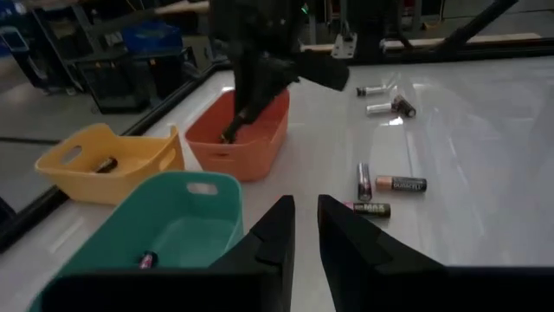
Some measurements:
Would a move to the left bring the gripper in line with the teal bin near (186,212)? yes
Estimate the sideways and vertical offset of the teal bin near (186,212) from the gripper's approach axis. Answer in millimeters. In the tool frame, pointing the fingers straight at the teal bin near (186,212) calls for a shift of 107 mm left and 97 mm down.
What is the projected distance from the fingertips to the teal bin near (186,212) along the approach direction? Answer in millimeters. Projected onto the approach axis, the distance from the fingertips to the teal bin near (186,212) comes to 158 mm.
